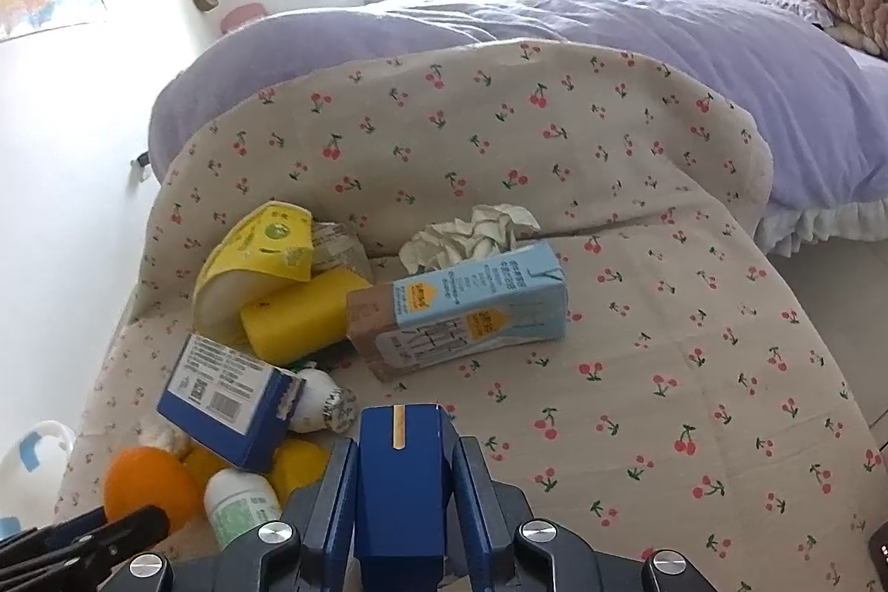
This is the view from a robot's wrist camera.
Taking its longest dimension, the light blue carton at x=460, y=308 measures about 11.6 cm.
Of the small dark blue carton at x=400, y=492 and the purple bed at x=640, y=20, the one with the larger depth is the purple bed.
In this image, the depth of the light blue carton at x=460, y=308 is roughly 21.9 cm.
